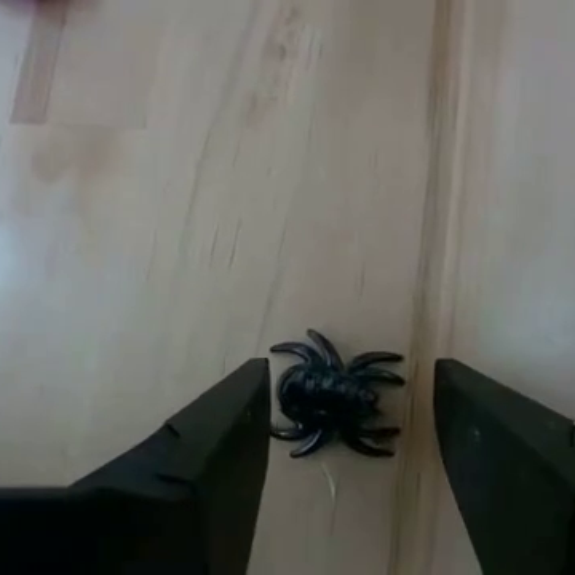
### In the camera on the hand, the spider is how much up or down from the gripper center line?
You need 0.4 cm down.

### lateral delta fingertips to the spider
Should be 0.5 cm to the left.

